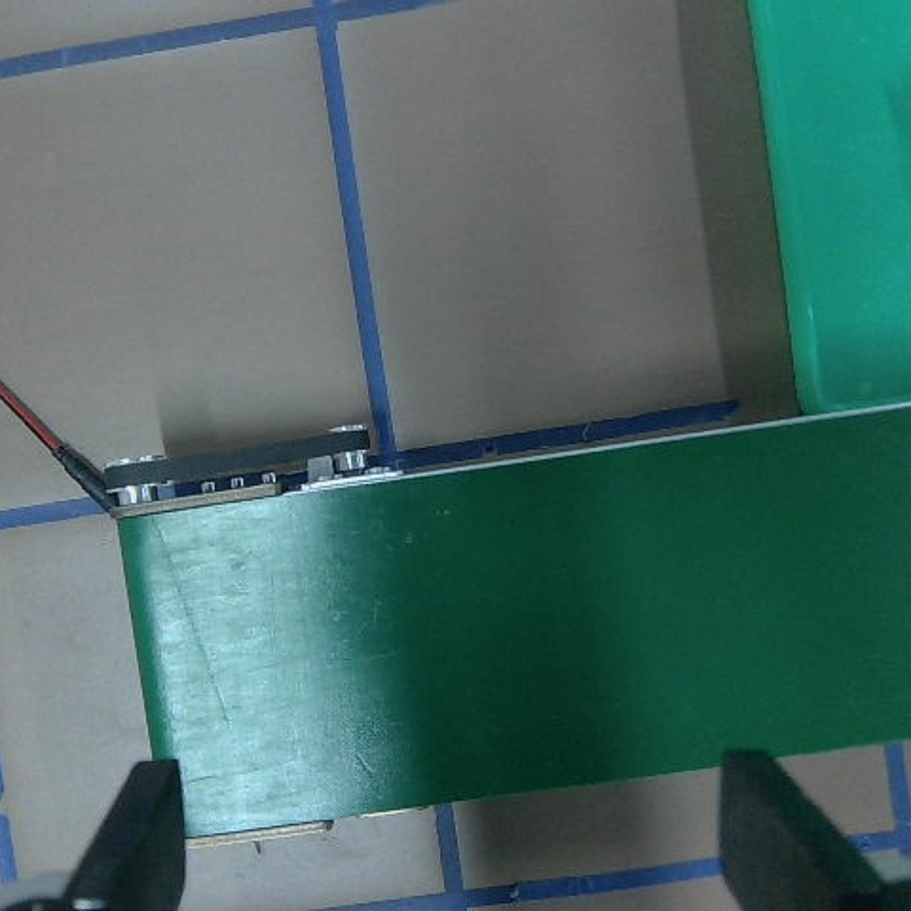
Side of the green tray at (873, 181) with respect to the end effector: left or right?
a. right b. left
a
What's the approach-axis offset to the green tray at (873, 181) from the fingertips?
a. 32.2 centimeters b. 15.5 centimeters c. 66.8 centimeters d. 138.8 centimeters
a
How far is the green tray at (873, 181) displaced vertically from the end effector's aim, in the end effector frame?
a. 16.8 centimeters down b. 16.8 centimeters up
b
